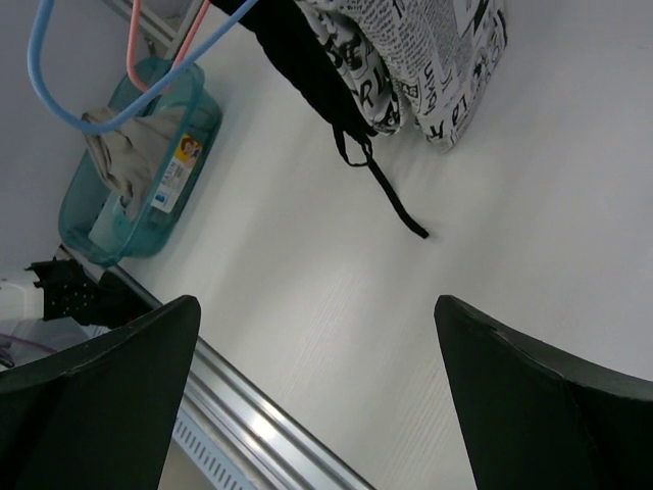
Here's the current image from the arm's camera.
The gap from the gripper tips to the garment at pixel (441, 48) is around 28.4 centimetres.
